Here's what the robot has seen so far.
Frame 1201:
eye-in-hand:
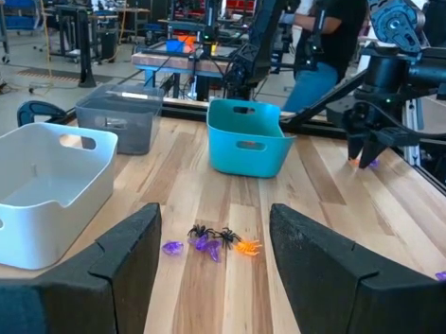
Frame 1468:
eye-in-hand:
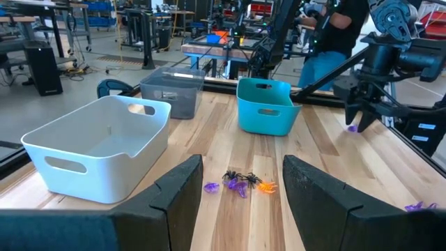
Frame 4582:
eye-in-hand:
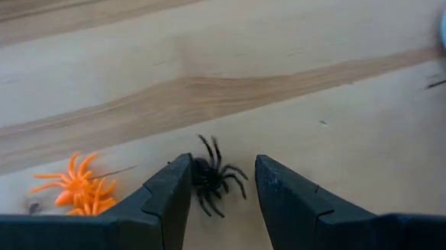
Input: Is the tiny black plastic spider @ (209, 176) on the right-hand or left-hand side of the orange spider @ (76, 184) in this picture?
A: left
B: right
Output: B
